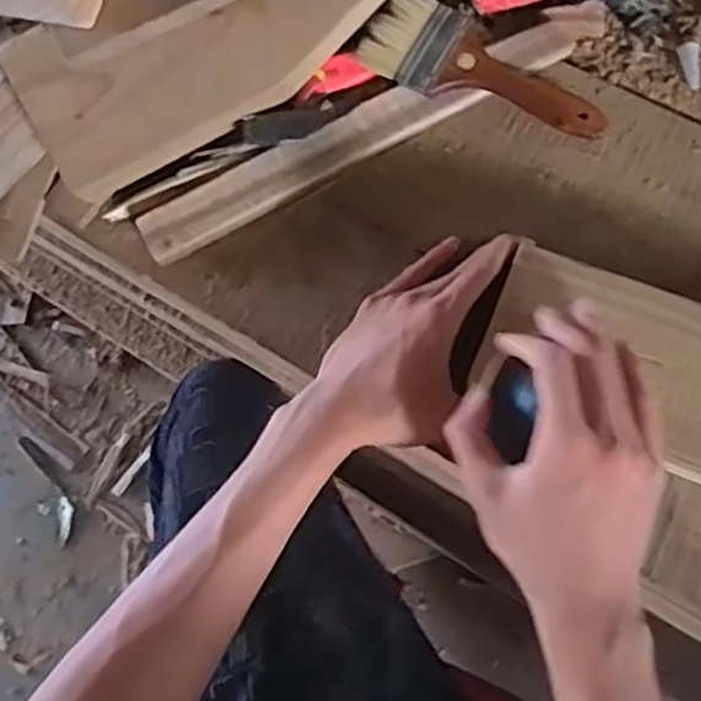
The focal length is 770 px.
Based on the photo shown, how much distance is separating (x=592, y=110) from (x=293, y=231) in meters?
0.233

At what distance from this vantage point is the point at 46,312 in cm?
123.8

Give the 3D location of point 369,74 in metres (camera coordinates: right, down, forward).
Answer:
(0.015, -0.209, 0.553)

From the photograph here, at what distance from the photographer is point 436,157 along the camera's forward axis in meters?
0.538

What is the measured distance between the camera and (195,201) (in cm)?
53.1

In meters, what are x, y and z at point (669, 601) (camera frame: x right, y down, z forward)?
(0.191, 0.145, 0.459)

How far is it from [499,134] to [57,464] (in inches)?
34.82

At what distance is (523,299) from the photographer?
1.526 ft

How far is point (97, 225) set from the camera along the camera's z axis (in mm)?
556

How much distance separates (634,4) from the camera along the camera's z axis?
54.6 centimetres

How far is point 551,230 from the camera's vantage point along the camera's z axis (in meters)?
0.523

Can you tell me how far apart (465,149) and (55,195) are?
29.3cm

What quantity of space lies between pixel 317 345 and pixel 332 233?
0.080m

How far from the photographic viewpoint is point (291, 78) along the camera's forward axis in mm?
522

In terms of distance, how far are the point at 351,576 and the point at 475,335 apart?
0.787 ft

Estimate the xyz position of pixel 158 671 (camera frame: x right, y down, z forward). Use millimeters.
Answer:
(-91, 154, 420)

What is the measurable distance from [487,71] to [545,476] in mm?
301

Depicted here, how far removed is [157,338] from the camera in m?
0.931
